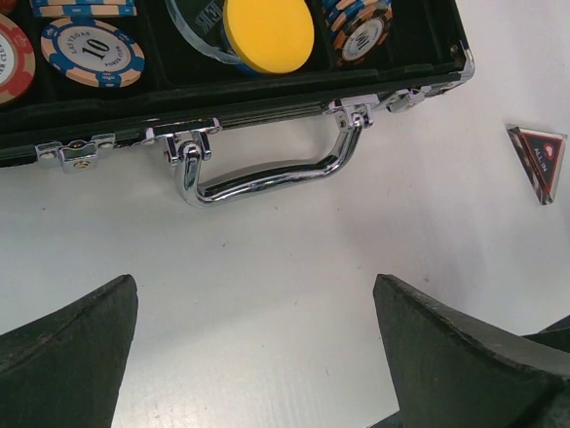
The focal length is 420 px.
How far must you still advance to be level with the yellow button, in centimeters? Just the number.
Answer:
13.0
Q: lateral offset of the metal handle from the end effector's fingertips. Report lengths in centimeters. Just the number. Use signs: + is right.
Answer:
0.4
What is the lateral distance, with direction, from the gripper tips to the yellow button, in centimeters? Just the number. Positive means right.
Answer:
0.6
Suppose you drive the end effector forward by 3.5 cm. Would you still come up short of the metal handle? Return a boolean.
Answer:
True
